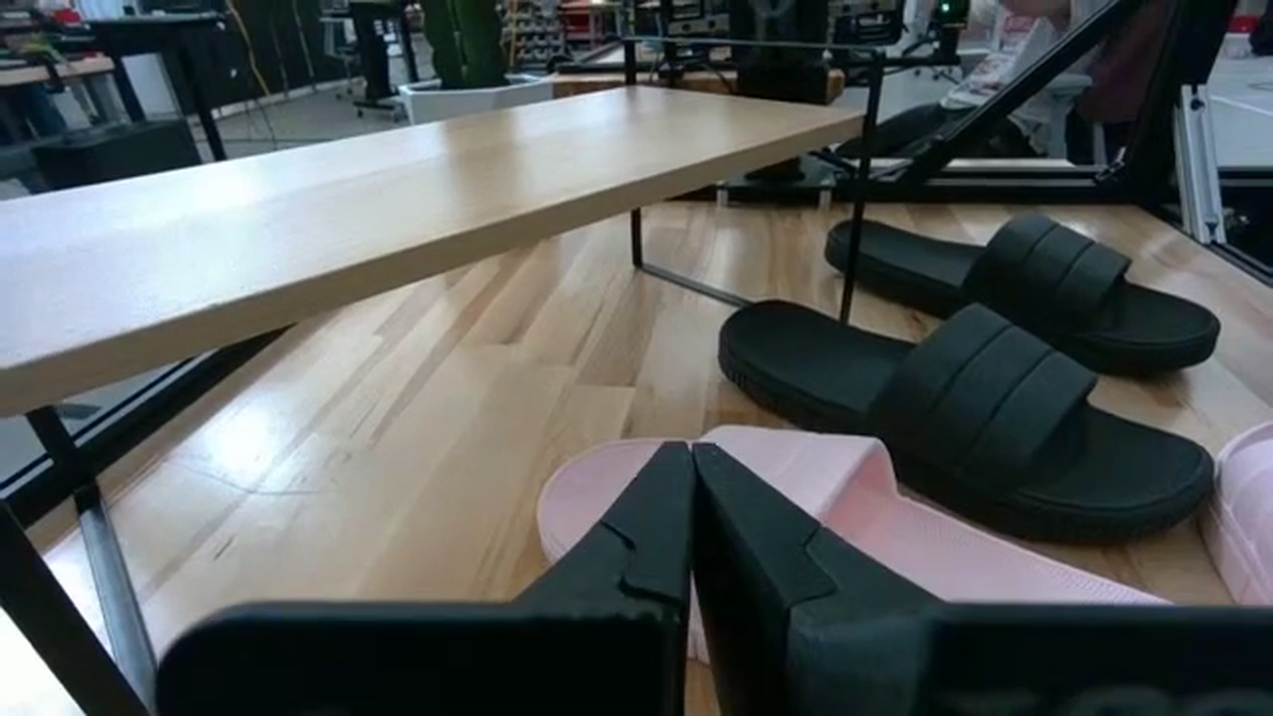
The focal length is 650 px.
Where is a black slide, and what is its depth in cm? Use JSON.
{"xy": [1063, 474], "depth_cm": 27.9}
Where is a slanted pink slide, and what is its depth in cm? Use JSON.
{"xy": [828, 470], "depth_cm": 24.7}
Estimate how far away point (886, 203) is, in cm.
68.9
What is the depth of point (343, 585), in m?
0.275
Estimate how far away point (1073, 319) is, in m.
0.391
